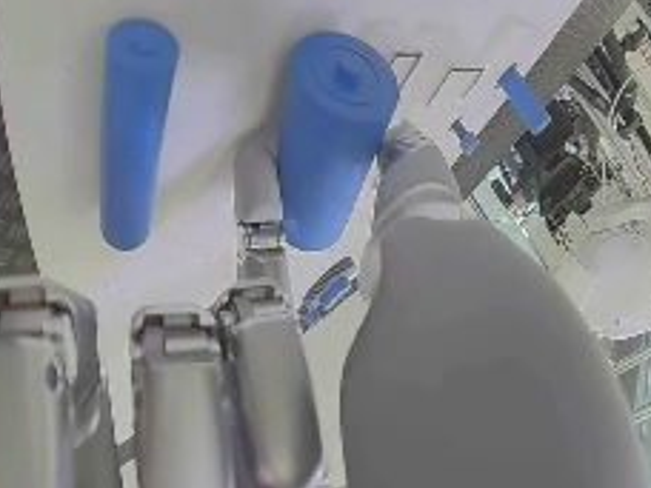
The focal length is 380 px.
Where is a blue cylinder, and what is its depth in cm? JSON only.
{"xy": [138, 58], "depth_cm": 6.2}
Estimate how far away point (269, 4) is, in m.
0.090
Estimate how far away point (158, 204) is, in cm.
11.9
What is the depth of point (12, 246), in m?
0.085
